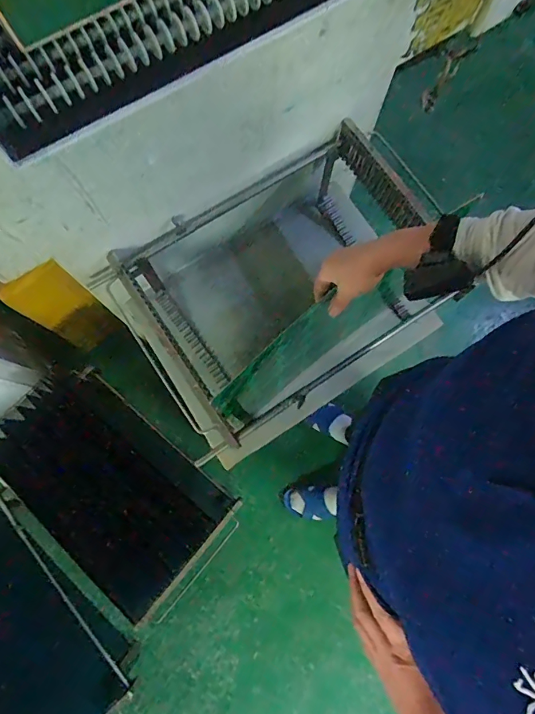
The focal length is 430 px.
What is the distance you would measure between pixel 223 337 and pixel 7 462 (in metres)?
0.68

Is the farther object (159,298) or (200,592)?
(200,592)

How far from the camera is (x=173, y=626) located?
53.59 inches

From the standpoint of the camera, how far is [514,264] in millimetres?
454

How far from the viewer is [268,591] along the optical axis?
1420 millimetres

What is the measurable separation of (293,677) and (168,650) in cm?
41.0

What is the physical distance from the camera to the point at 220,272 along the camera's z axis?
110.1cm

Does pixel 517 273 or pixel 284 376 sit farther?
pixel 284 376

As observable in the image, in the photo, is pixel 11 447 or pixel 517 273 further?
pixel 11 447

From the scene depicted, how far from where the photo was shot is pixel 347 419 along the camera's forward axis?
1472 millimetres

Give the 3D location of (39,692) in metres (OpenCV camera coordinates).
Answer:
(-0.560, 0.825, 1.059)

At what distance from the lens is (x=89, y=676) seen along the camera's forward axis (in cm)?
113.6

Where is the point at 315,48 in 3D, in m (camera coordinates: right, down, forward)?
(0.081, -0.514, 0.717)

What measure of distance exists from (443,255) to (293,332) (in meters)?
0.53

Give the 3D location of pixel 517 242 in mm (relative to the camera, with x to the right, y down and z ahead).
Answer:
(262, -120, 450)

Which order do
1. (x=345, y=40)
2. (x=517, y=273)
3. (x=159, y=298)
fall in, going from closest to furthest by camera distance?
1. (x=517, y=273)
2. (x=345, y=40)
3. (x=159, y=298)

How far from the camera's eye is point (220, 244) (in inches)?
42.44

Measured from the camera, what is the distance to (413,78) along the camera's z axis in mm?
1135

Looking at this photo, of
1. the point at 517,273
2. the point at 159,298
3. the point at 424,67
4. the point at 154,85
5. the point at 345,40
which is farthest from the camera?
the point at 424,67

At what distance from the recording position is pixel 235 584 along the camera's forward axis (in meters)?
1.41

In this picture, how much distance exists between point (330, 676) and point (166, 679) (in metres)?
0.52

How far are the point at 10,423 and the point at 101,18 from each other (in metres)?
0.95

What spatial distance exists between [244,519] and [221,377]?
25.84 inches
